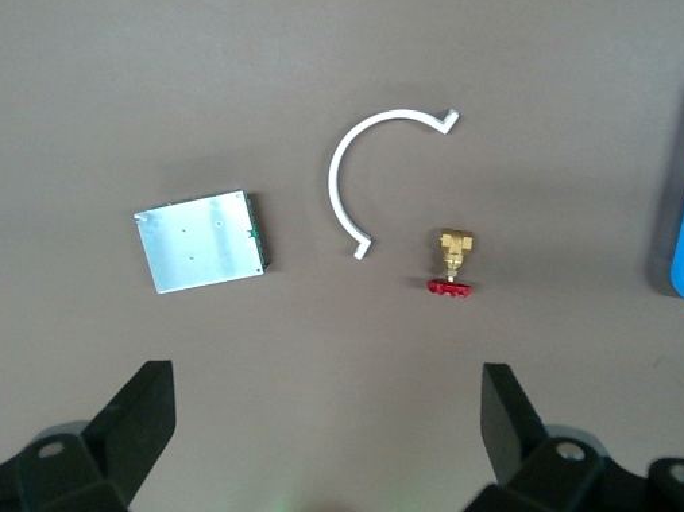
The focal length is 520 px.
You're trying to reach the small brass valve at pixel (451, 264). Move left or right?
right

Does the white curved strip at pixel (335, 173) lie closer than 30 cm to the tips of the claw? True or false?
false

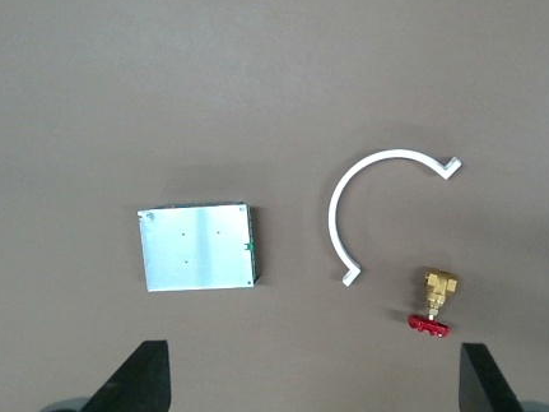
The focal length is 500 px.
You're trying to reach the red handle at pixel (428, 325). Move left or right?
right

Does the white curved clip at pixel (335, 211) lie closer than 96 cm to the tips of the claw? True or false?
true

